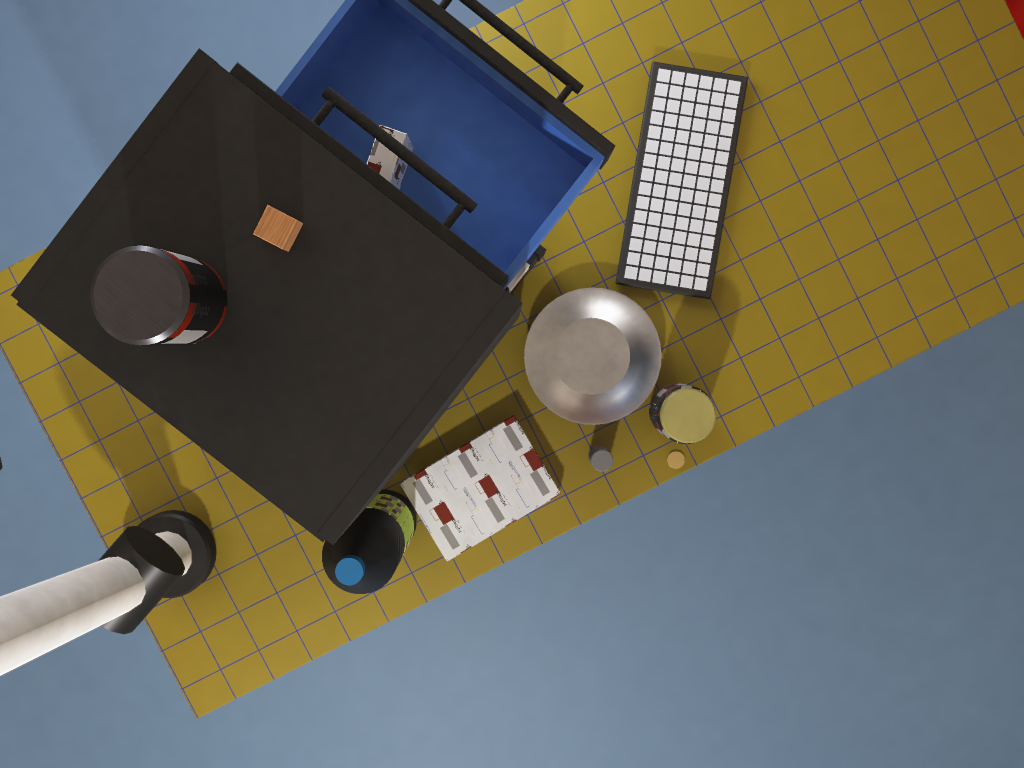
Which of the can at 157,297 and the coin at 675,459 is at the front, depth-wise? The can.
is the cube at 278,228 more distant from the lens than the keyboard at 681,180 No.
Would you say point 370,139 is behind point 228,275, depth-wise, from the camera's view? Yes.
distance from point 53,349 to point 452,603? Measure in feet. 3.2 ft.
